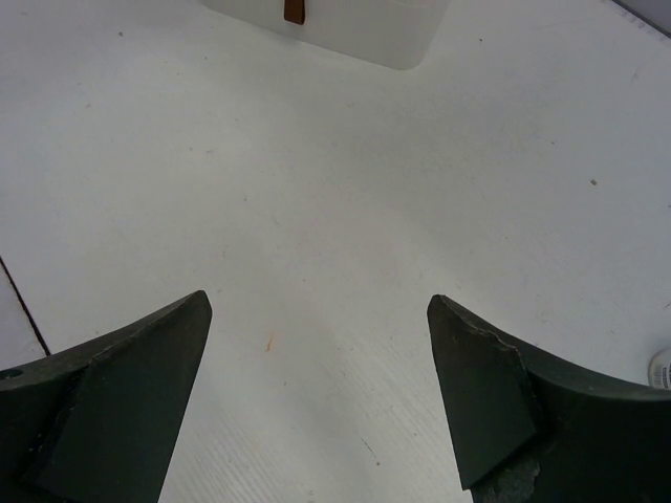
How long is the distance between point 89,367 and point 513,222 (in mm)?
372

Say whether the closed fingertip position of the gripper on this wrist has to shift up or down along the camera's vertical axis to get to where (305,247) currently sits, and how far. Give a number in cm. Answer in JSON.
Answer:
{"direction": "up", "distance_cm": 2.5}

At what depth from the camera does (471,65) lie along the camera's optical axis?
0.454 m

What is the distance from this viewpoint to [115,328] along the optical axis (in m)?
0.335

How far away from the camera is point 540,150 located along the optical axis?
1.350 feet

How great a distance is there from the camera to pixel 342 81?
0.441 metres

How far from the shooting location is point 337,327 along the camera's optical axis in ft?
1.112

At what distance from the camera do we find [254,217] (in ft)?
1.234

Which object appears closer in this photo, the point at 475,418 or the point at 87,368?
the point at 87,368

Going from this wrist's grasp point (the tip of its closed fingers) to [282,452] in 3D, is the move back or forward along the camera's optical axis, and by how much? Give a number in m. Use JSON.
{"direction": "forward", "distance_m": 0.153}

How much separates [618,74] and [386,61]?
0.856ft

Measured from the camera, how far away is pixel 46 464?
0.067m

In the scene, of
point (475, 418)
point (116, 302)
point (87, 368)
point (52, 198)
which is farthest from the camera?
point (52, 198)

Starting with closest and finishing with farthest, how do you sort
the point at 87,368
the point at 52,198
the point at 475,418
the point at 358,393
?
the point at 87,368 → the point at 475,418 → the point at 358,393 → the point at 52,198

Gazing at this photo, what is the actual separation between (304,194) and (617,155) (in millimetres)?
318

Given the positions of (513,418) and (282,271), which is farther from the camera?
(282,271)

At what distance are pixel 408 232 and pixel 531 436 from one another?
0.306 metres

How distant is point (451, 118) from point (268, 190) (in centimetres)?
20.3

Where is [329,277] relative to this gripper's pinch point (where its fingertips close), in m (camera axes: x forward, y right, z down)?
(0.206, 0.001, 0.000)

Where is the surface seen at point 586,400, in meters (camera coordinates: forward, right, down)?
(0.058, 0.036, 0.021)

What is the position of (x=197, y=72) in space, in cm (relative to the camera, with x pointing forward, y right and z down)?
(44.1, -15.0, -20.0)

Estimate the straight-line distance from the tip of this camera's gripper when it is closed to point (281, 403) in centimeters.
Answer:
19.5

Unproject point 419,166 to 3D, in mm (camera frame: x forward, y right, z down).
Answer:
(401, 82, -90)

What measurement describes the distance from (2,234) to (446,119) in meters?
0.435

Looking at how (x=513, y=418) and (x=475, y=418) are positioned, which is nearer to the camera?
(x=513, y=418)

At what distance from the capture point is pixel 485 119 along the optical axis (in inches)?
16.73

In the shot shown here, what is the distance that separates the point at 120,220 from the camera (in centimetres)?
37.2
